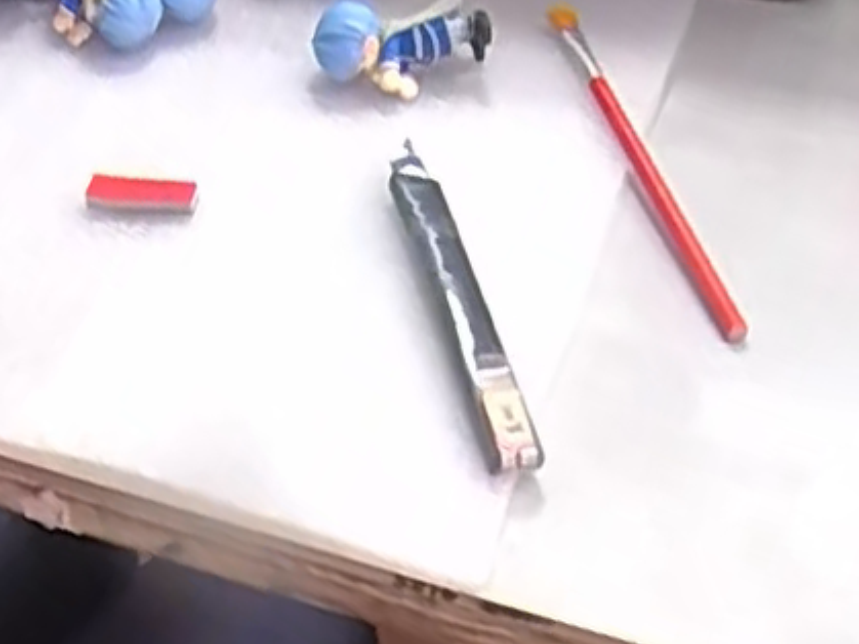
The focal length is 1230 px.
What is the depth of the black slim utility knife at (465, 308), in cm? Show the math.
Opposite edges: (404, 143), (524, 472)
Actual size across the line of sight: about 10.4 cm
Size in pixels = sqrt((524 - 404)^2 + (472 - 143)^2) = 350 px
Depth = focal length * actual size / size in pixels = 1230 * 10.4 / 350 = 36.5 cm
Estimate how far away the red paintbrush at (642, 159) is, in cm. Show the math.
Opposite edges: (553, 6), (740, 346)
Actual size across the line of sight: about 12.8 cm
Size in pixels = sqrt((740 - 553)^2 + (346 - 6)^2) = 388 px
Depth = focal length * actual size / size in pixels = 1230 * 12.8 / 388 = 40.6 cm
